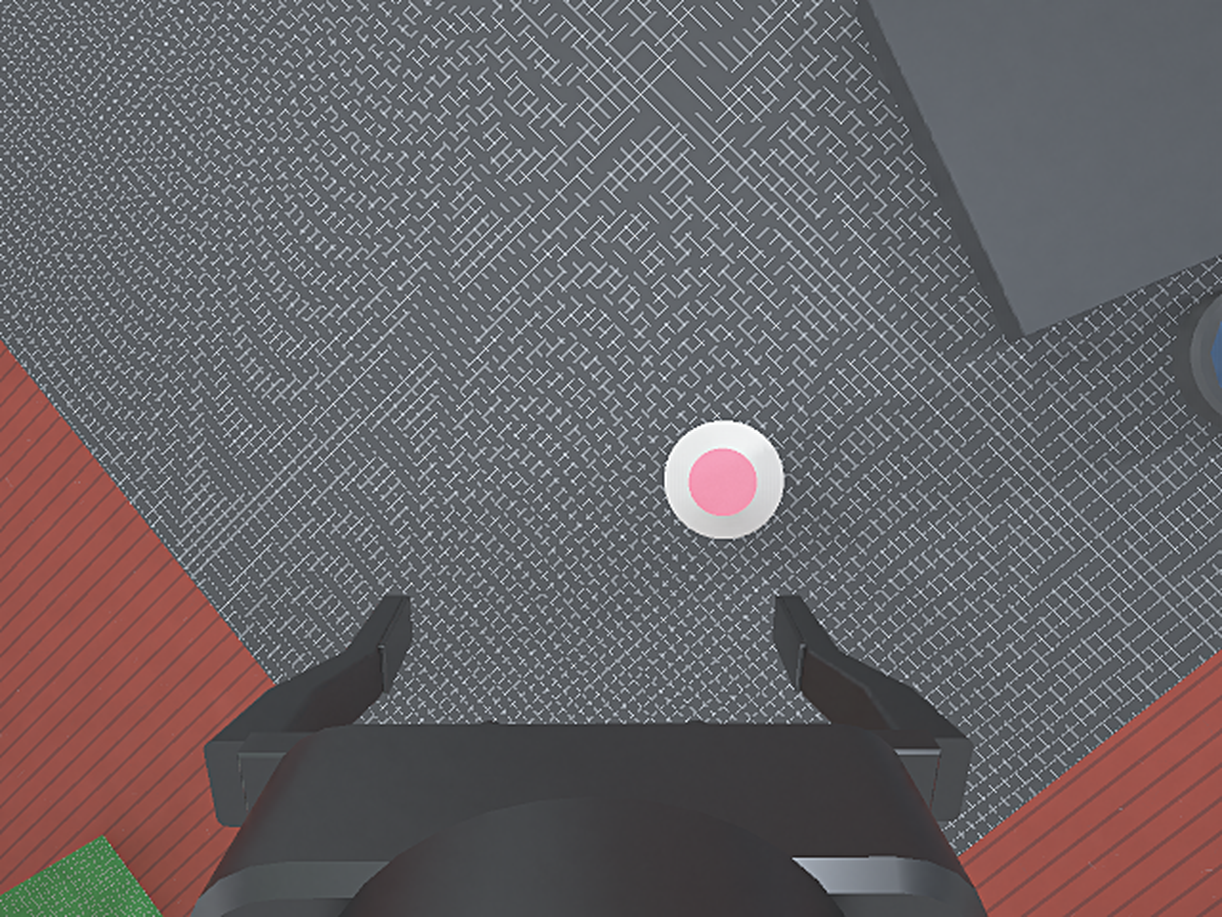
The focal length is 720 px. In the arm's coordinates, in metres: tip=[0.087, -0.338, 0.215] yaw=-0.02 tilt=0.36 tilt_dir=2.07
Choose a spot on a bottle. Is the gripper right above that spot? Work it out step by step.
Bottle: at (724, 480)
Where the gripper would land: (675, 524)
Error right in the picture ≈ 0.032 m
Error up in the picture ≈ 0.033 m
Picture right, in the arm's axes = (cos(yaw), sin(yaw)) = (cos(-0.02), sin(-0.02)) = (1.000, -0.020)
Picture up, in the arm's axes = (-sin(yaw), cos(yaw)) = (0.020, 1.000)
Move = error right × picture right + error up × picture up = 0.032 × (1.000, -0.020) + 0.033 × (0.020, 1.000) = (0.033, 0.032) m
Target = tip + move = (0.087, -0.338) + (0.033, 0.032) = (0.120, -0.306) m
Distance to move = √(0.033² + 0.032²) = 0.046 m
Lined up (within 0.02 m)? 0.046 ≥ 0.02, so no
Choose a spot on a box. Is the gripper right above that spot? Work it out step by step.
Box: at (1062, 140)
Where the gripper would land: (675, 524)
Error right in the picture ≈ 0.221 m
Error up in the picture ≈ 0.224 m
Picture right, in the arm's axes = (cos(yaw), sin(yaw)) = (cos(-0.02), sin(-0.02)) = (1.000, -0.020)
Picture up, in the arm's axes = (-sin(yaw), cos(yaw)) = (0.020, 1.000)
Move = error right × picture right + error up × picture up = 0.221 × (1.000, -0.020) + 0.224 × (0.020, 1.000) = (0.225, 0.220) m
Target = tip + move = (0.087, -0.338) + (0.225, 0.220) = (0.312, -0.118) m
Distance to move = √(0.225² + 0.220²) = 0.315 m
Lined up (within 0.02 m)? 0.315 ≥ 0.02, so no
